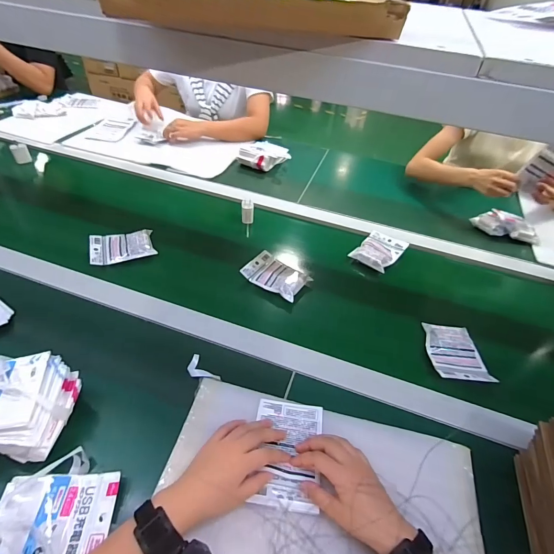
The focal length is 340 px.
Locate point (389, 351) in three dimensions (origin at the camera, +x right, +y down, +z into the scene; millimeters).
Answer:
(245, 164, 735)

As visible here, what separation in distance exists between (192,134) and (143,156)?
0.583 ft

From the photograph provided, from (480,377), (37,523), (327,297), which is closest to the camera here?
(37,523)

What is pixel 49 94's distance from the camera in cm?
132.5

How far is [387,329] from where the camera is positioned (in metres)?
0.740

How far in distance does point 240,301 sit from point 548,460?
65.3cm

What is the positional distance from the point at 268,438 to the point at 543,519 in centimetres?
34.3

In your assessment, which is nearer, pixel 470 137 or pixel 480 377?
pixel 480 377

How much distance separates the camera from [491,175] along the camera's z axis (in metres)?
0.850

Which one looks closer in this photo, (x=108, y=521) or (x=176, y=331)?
(x=108, y=521)

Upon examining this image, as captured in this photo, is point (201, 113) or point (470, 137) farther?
point (201, 113)

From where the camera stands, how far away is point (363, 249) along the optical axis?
0.807m

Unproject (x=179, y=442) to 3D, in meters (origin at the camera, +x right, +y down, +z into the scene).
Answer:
(-0.137, 0.234, 0.474)

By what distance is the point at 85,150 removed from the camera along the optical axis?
106.3cm

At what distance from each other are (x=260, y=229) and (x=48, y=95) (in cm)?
104.1

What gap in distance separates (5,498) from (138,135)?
3.348ft

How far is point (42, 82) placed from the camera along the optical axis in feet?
4.267

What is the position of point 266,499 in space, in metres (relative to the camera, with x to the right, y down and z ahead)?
(-0.014, 0.284, 0.428)

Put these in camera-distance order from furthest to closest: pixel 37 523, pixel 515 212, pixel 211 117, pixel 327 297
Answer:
1. pixel 211 117
2. pixel 515 212
3. pixel 327 297
4. pixel 37 523

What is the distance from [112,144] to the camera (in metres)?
1.090

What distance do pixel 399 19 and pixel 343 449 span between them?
0.474 metres

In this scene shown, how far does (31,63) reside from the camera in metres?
1.247

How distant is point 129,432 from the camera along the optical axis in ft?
1.631
